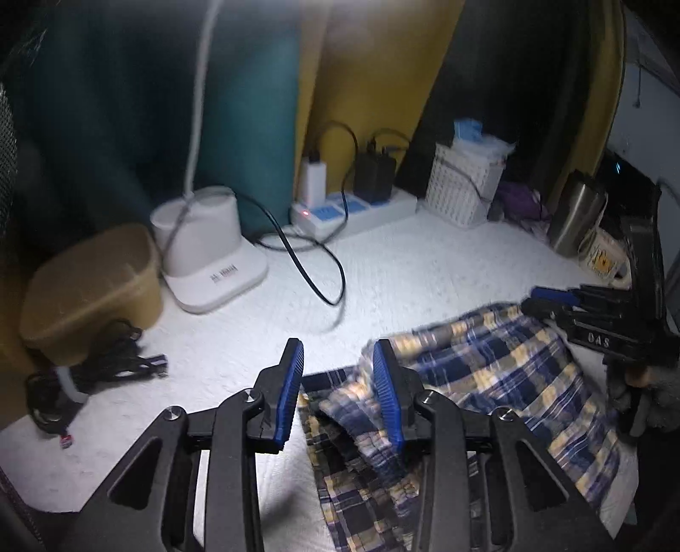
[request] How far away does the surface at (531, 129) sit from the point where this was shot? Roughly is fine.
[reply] Approximately 505 millimetres
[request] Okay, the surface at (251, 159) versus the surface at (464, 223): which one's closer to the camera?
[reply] The surface at (251, 159)
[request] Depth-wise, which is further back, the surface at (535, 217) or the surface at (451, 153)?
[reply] The surface at (535, 217)
